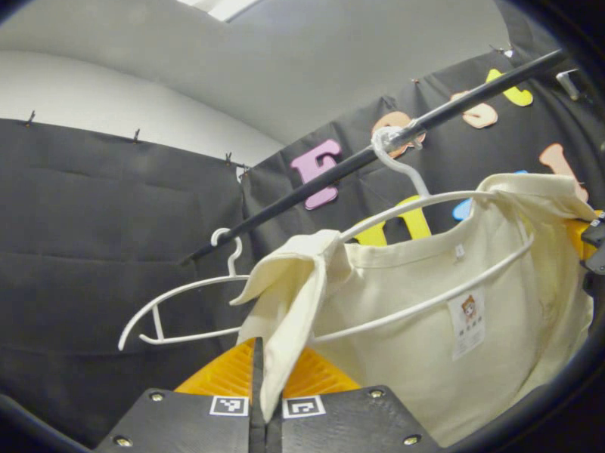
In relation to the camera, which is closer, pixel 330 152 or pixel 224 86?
pixel 330 152

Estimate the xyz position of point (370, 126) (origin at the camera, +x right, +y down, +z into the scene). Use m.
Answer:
(0.336, -0.527, 1.027)

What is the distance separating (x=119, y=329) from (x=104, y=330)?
5.1 centimetres

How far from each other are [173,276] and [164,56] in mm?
2077

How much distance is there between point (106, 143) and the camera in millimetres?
781

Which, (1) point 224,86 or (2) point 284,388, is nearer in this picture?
(2) point 284,388

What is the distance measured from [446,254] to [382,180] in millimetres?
762

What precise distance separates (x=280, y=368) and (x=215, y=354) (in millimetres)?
855

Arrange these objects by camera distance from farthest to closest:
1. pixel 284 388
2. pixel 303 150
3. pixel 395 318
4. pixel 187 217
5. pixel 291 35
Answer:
pixel 291 35 > pixel 303 150 > pixel 187 217 > pixel 395 318 > pixel 284 388

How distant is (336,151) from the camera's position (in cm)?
108.5

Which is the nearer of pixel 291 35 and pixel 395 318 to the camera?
pixel 395 318

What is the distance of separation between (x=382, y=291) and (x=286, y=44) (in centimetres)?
239.4

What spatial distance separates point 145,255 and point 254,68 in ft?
7.127

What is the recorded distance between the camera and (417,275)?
19.7 cm

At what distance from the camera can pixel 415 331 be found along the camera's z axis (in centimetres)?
16.8

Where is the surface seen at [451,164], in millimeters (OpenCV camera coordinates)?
(567, -245, 754)

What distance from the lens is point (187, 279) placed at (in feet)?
2.738

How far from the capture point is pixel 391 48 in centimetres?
162.5

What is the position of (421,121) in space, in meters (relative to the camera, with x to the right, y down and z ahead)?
(0.133, -0.123, 0.216)

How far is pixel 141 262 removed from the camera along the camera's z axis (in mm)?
715

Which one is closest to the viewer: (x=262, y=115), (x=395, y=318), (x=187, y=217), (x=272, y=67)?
(x=395, y=318)

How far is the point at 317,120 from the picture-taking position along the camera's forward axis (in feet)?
8.594

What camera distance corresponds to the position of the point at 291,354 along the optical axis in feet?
0.352
